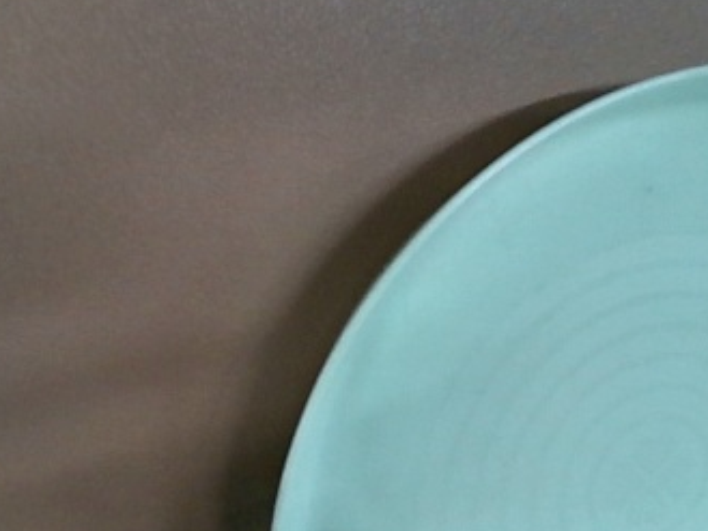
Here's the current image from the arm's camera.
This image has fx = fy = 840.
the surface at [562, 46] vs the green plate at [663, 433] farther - the green plate at [663, 433]
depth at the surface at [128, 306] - 0.143 m
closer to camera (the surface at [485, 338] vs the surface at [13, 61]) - the surface at [13, 61]
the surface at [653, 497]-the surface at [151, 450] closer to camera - the surface at [151, 450]
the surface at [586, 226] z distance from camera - 0.166 m
